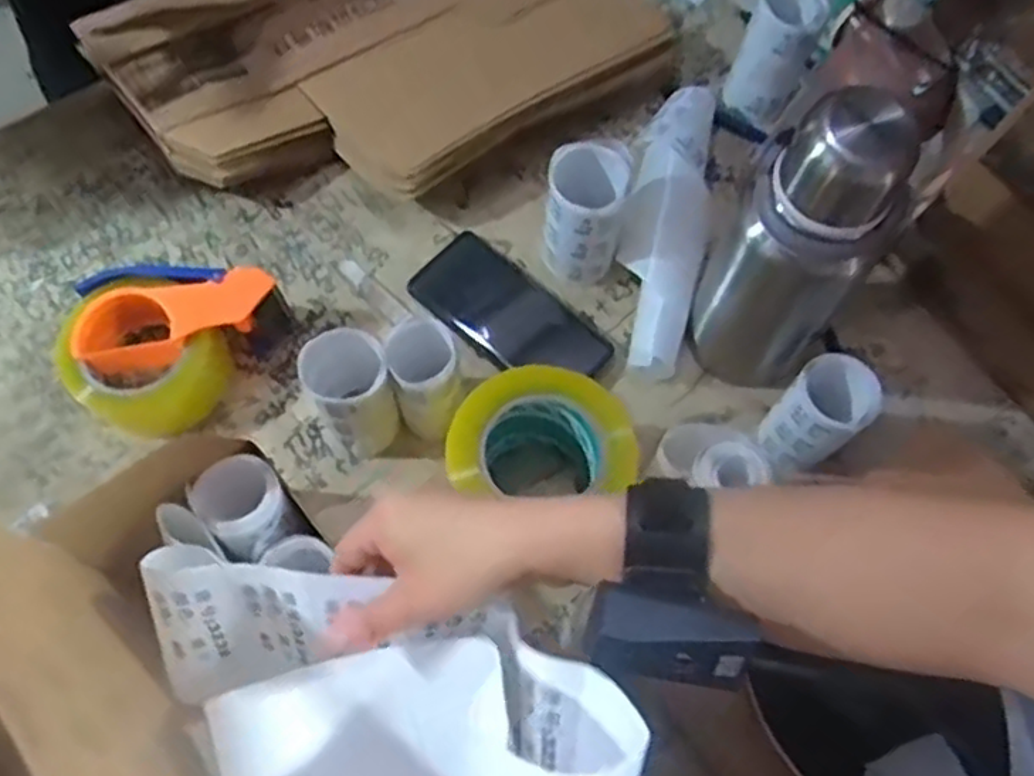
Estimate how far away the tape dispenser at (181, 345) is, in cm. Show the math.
Edges: (57, 336), (287, 336)
True span across the line of sight ≈ 17.2 cm
Apparent span = 287 − 57 = 230 px
Focal length ≈ 830 px
Depth = focal length × true span ÷ apparent span = 830 × 17.2 ÷ 230 = 62.1 cm
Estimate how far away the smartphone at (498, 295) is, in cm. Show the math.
Edges: (437, 252), (593, 376)
True span across the line of sight ≈ 15.9 cm
Apparent span = √((593 − 437)² + (376 − 252)²) = 199 px
Depth = focal length × true span ÷ apparent span = 830 × 15.9 ÷ 199 = 66.3 cm
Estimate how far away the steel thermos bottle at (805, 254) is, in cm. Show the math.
Edges: (892, 92), (723, 381)
True span across the line of sight ≈ 22.6 cm
Apparent span = √((892 − 723)² + (381 − 92)²) = 335 px
Depth = focal length × true span ÷ apparent span = 830 × 22.6 ÷ 335 = 56.0 cm
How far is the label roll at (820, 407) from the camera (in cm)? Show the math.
Edges: (765, 454), (870, 368)
True span across the line of sight ≈ 9.9 cm
Apparent span = √((870 − 765)² + (454 − 368)²) = 136 px
Depth = focal length × true span ÷ apparent span = 830 × 9.9 ÷ 136 = 60.4 cm
